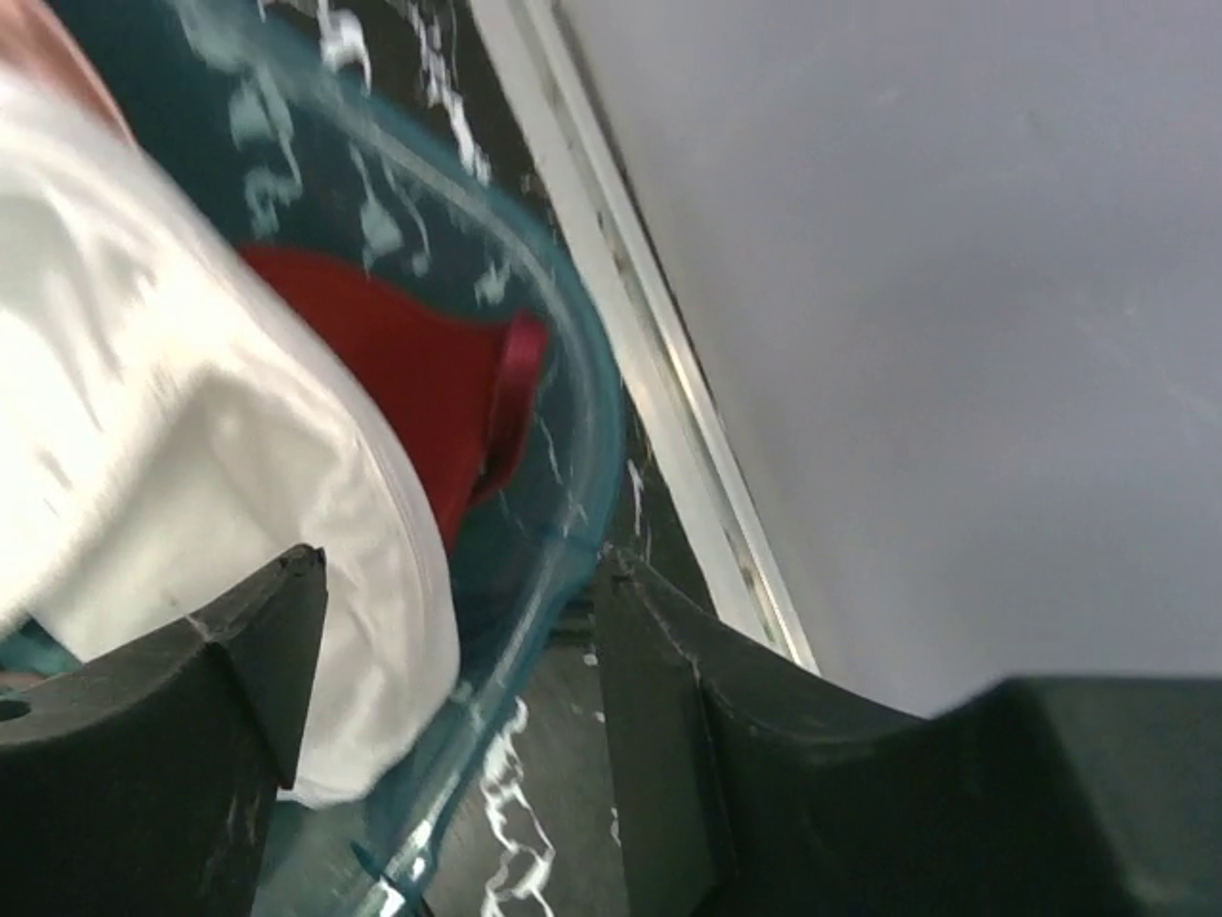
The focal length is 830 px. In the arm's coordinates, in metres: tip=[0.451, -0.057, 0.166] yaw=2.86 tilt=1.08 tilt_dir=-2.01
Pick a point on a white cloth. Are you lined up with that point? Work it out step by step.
White cloth: at (27, 415)
Spot straight below the gripper: (416, 574)
Error right in the picture ≈ -0.083 m
Error up in the picture ≈ 0.034 m
Picture right, in the arm's axes = (cos(yaw), sin(yaw)) = (cos(2.86), sin(2.86)) = (-0.961, 0.278)
Picture up, in the arm's axes = (-sin(yaw), cos(yaw)) = (-0.278, -0.961)
Move = error right * picture right + error up * picture up = -0.083 * (-0.961, 0.278) + 0.034 * (-0.278, -0.961) = (0.070, -0.056) m
Target = tip + move = (0.451, -0.057) + (0.070, -0.056) = (0.521, -0.113) m
Distance to move = sqrt(0.070^2 + (-0.056)^2) = 0.090 m
Lined up (within 0.02 m)? 0.090 >= 0.02, so no
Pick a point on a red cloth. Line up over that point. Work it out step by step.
Red cloth: at (447, 373)
Spot straight below the gripper: (416, 574)
Error right in the picture ≈ 0.023 m
Error up in the picture ≈ 0.067 m
Picture right, in the arm's axes = (cos(yaw), sin(yaw)) = (cos(2.86), sin(2.86)) = (-0.961, 0.278)
Picture up, in the arm's axes = (-sin(yaw), cos(yaw)) = (-0.278, -0.961)
Move = error right * picture right + error up * picture up = 0.023 * (-0.961, 0.278) + 0.067 * (-0.278, -0.961) = (-0.041, -0.058) m
Target = tip + move = (0.451, -0.057) + (-0.041, -0.058) = (0.410, -0.115) m
Distance to move = sqrt((-0.041)^2 + (-0.058)^2) = 0.071 m
Lined up already (within 0.02 m)? 0.071 >= 0.02, so no
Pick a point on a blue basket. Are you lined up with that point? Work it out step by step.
Blue basket: at (302, 163)
Spot straight below the gripper: (416, 574)
Error right in the picture ≈ -0.022 m
Error up in the picture ≈ 0.158 m
Picture right, in the arm's axes = (cos(yaw), sin(yaw)) = (cos(2.86), sin(2.86)) = (-0.961, 0.278)
Picture up, in the arm's axes = (-sin(yaw), cos(yaw)) = (-0.278, -0.961)
Move = error right * picture right + error up * picture up = -0.022 * (-0.961, 0.278) + 0.158 * (-0.278, -0.961) = (-0.023, -0.158) m
Target = tip + move = (0.451, -0.057) + (-0.023, -0.158) = (0.428, -0.215) m
Distance to move = sqrt((-0.023)^2 + (-0.158)^2) = 0.160 m
Lined up (within 0.02 m)? 0.160 >= 0.02, so no
